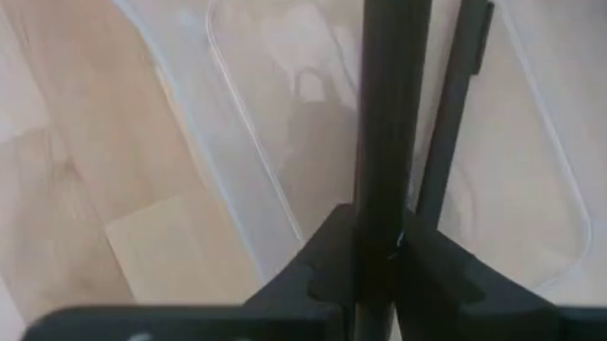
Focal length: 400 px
Of the two, the point at (111, 52) and the point seen at (390, 80), which is closest to the camera?
=> the point seen at (390, 80)
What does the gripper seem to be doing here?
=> It seems to be handling a long black object over a clear plastic container or lid.
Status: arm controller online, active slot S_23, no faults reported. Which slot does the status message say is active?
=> S_23
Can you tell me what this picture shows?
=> A close-up, slightly blurry view past dark gripper parts shows a long black object over a clear plastic container or lid on a light wooden surface.
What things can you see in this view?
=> Dark gripper parts, long black stick-like shapes, a clear plastic container or lid, and a light wooden surface.
